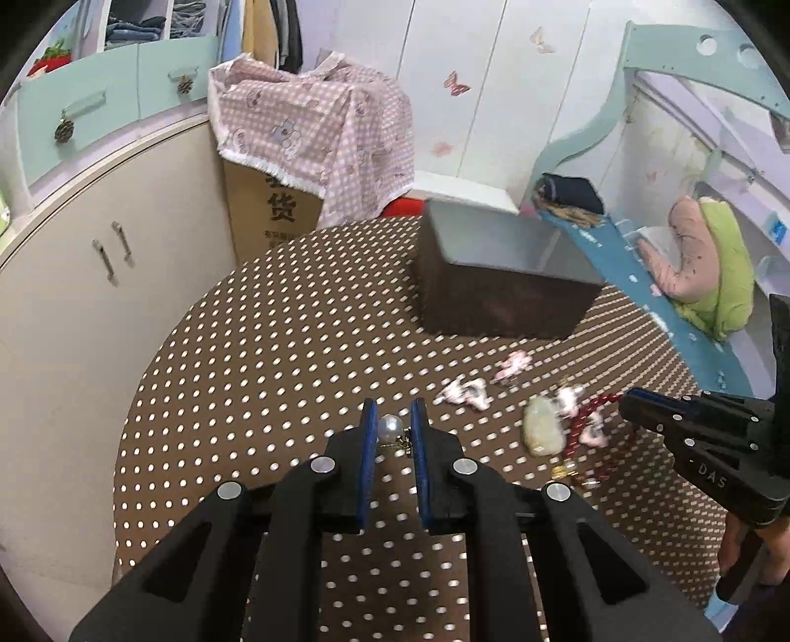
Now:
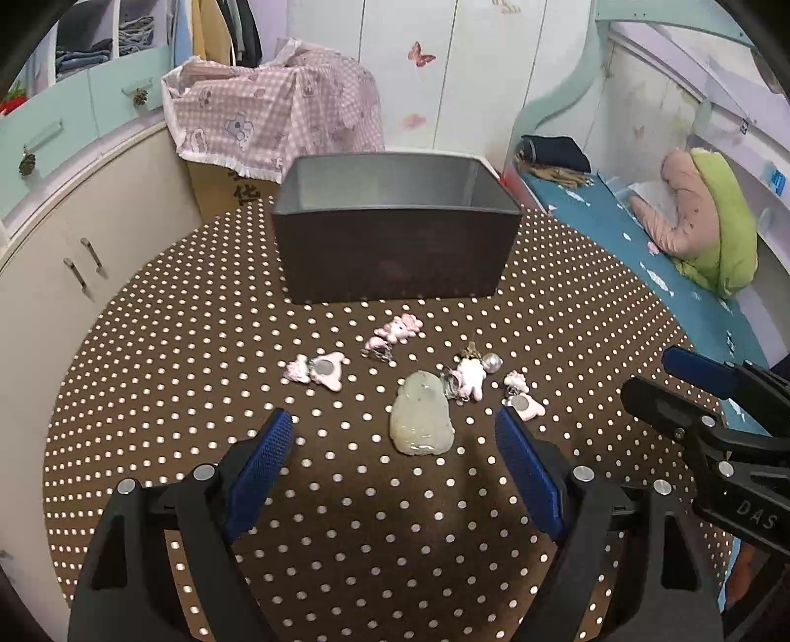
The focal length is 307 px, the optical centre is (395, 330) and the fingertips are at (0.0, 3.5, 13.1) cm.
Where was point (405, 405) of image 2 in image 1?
[533, 420]
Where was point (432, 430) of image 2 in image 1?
[552, 438]
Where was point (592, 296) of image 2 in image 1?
[630, 341]
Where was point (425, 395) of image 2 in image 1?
[544, 413]
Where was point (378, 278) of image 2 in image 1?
[492, 320]
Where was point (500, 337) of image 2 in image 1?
[578, 371]
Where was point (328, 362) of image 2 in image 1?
[472, 388]
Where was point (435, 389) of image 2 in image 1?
[549, 409]
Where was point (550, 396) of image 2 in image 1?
[612, 414]
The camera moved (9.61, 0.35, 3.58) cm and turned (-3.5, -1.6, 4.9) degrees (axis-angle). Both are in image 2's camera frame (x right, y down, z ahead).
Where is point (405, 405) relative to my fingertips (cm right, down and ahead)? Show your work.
Same point in image 1: (533, 420)
Lens distortion: too large to triangulate
Depth ≈ 14.6 cm
Right of the camera = (x - centre x) * depth / focal length = (405 - 395) * 14.6 / 307 = 0.5 cm
Down from the camera = (y - centre y) * depth / focal length = (405 - 330) * 14.6 / 307 = 3.6 cm
Offset = (right, down, depth) - fingertips = (0.5, 3.6, 14.6) - (0.0, 3.5, 13.1) = (0.5, 0.1, 1.5) cm
If I closed now, would that point be between the fingertips? maybe
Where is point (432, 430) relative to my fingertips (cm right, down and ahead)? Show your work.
Same point in image 1: (552, 438)
Lens distortion: too large to triangulate
Depth ≈ 13.8 cm
Right of the camera ≈ 1.7 cm
Down from the camera ≈ 4.7 cm
Offset = (right, down, depth) - fingertips = (1.7, 4.7, 13.8) - (0.0, 3.5, 13.1) = (1.7, 1.2, 0.7) cm
If I closed now, would that point be between the fingertips? maybe
